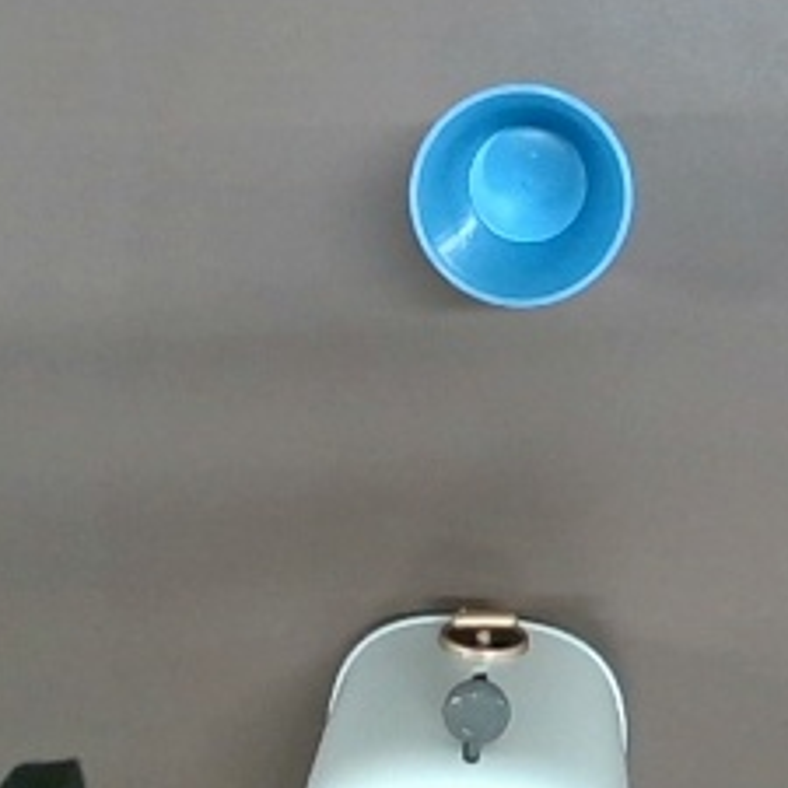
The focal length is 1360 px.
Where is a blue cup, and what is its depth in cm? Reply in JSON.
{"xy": [520, 187], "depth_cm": 58.5}
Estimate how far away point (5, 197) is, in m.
0.62
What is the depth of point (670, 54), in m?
0.60
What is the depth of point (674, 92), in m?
0.60
